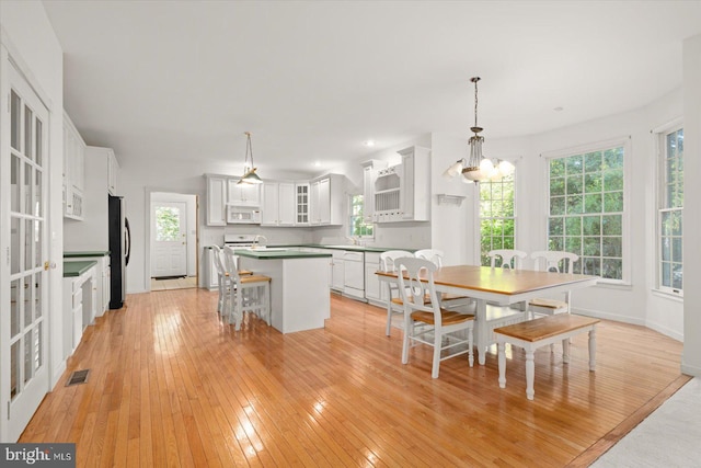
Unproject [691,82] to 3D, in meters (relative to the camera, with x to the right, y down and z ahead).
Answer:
(2.78, -1.23, 2.86)

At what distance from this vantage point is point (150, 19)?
254cm

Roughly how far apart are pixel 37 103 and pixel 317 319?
314 centimetres

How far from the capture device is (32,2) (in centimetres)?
213

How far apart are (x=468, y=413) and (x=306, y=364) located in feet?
4.61

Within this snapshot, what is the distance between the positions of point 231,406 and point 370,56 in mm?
2960

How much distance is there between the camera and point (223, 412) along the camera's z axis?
7.29 ft

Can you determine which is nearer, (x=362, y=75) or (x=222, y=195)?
(x=362, y=75)

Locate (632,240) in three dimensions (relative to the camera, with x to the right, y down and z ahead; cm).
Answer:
(357, 8, 445)

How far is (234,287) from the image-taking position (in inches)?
184

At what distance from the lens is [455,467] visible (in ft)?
5.60

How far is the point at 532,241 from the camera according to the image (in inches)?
214

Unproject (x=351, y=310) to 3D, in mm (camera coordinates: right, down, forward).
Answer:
(8, 1139, 5211)

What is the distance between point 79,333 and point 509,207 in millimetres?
5888

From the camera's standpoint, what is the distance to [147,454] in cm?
180

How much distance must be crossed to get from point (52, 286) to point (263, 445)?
75.5 inches

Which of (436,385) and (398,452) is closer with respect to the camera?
(398,452)

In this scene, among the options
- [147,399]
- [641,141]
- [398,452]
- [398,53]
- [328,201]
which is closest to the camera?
[398,452]

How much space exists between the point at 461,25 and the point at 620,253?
12.4ft

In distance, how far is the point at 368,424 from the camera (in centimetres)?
208

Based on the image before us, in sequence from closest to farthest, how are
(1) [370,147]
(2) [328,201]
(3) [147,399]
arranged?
(3) [147,399]
(1) [370,147]
(2) [328,201]

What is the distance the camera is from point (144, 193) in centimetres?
691
